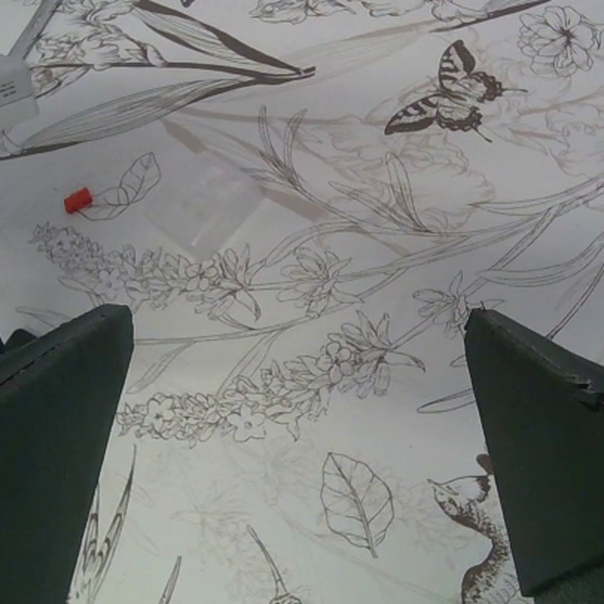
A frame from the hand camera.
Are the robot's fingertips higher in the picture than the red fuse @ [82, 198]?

no

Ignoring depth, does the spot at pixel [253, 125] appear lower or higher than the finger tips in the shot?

higher

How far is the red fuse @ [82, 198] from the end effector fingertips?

30.0 cm

